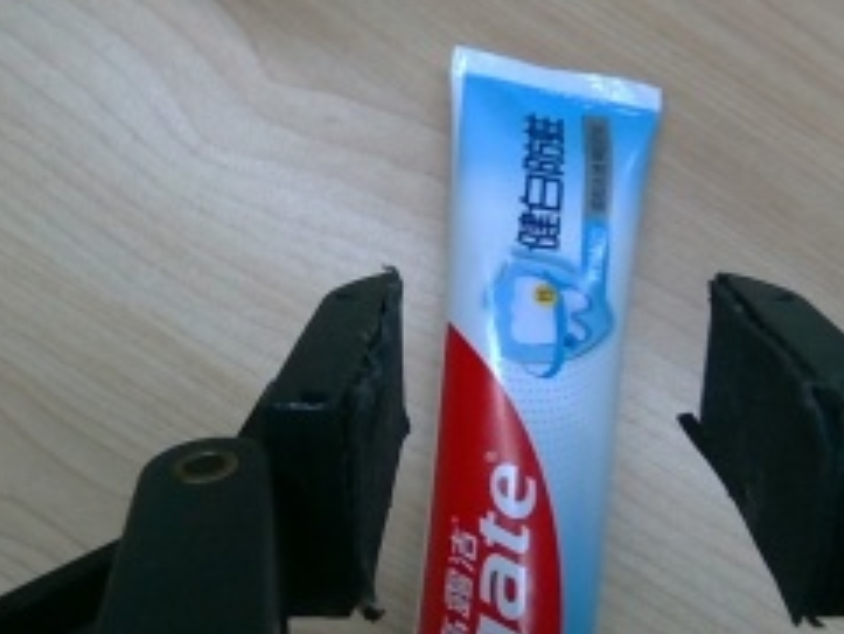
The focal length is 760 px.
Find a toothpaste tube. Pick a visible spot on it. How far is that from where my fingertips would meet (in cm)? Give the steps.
Where the fingertips would meet: pixel (552, 327), depth ≈ 11.2 cm
Toothpaste tube: pixel (551, 127), depth ≈ 19.6 cm
Ahead = object depth - fingertip depth = 19.6 - 11.2 = 8.4 cm
Right of the fingertips ≈ 0.6 cm
Down from the fingertips ≈ -4.6 cm
Straight-line distance = √(ahead² + right² + down²) = √(8.4² + 0.6² + (-4.6)²) = 9.6 cm
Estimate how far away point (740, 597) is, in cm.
18.5
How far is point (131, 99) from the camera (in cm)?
20.4
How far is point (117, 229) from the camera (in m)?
0.195
